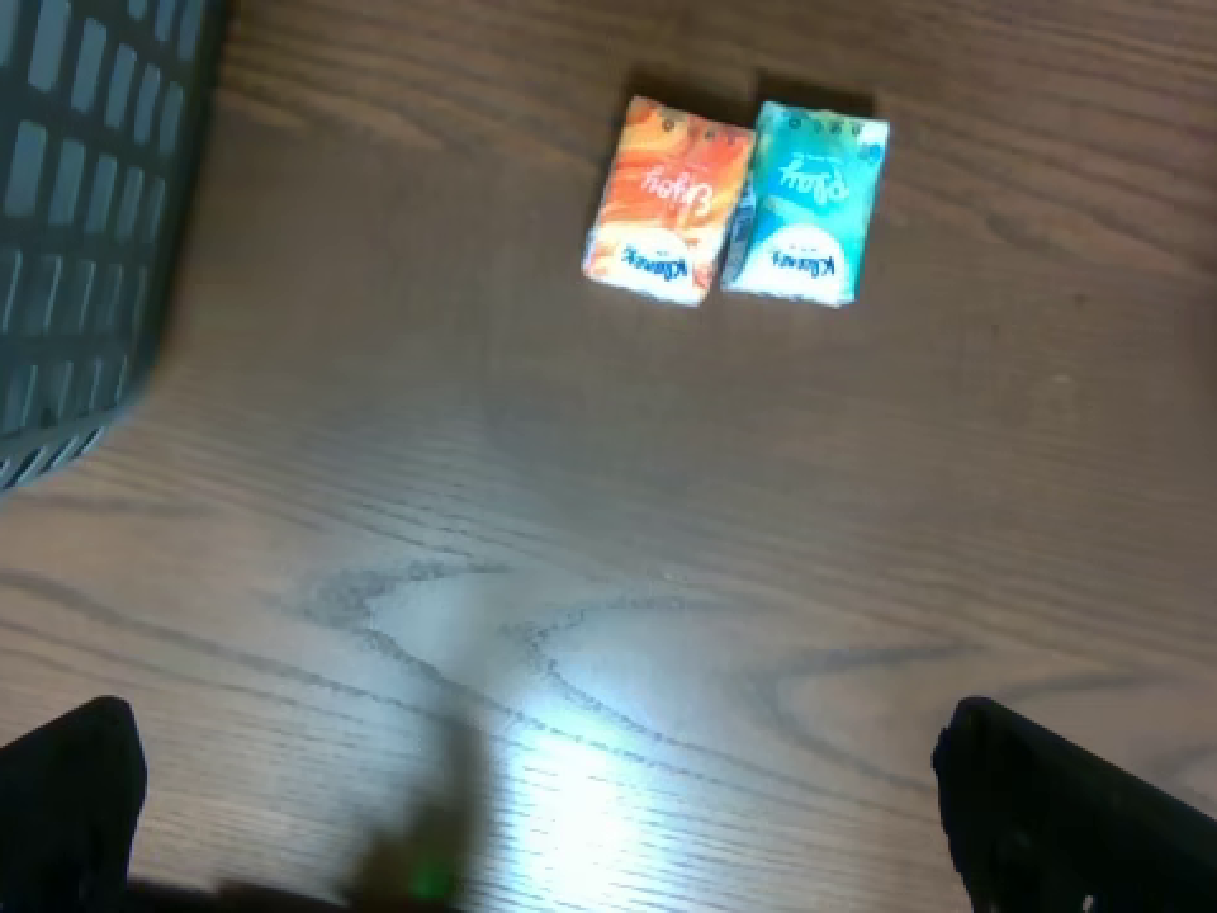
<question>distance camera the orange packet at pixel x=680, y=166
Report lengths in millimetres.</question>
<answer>About 333 millimetres.</answer>
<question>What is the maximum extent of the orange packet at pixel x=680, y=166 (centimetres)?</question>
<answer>About 7.4 centimetres.</answer>
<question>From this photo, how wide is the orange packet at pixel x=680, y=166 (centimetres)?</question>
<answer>About 5.2 centimetres.</answer>
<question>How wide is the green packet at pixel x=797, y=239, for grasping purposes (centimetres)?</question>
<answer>About 5.0 centimetres.</answer>
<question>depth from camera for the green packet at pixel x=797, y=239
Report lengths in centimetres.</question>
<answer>About 33.1 centimetres.</answer>
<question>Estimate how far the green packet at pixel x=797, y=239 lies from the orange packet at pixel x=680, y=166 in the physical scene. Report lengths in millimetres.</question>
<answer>About 56 millimetres.</answer>
